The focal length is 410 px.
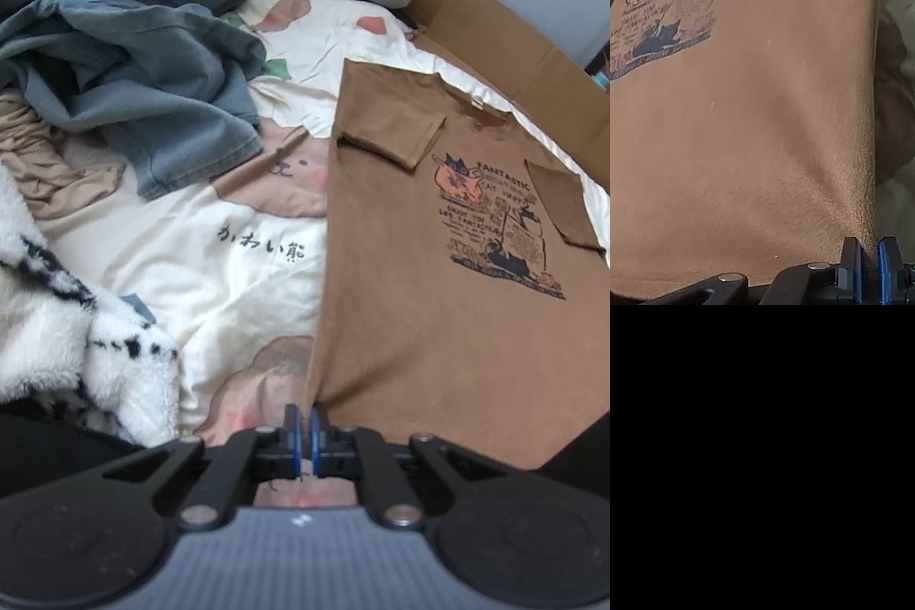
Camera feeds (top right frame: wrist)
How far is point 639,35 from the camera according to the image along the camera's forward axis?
490 millimetres

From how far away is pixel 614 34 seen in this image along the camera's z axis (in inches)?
20.93

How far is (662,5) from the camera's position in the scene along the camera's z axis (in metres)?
0.488

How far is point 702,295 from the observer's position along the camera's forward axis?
86 millimetres

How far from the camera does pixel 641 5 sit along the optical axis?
52.0 centimetres

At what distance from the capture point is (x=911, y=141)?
0.987 ft

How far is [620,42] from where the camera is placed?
0.513 metres

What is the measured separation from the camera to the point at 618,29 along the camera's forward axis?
530mm
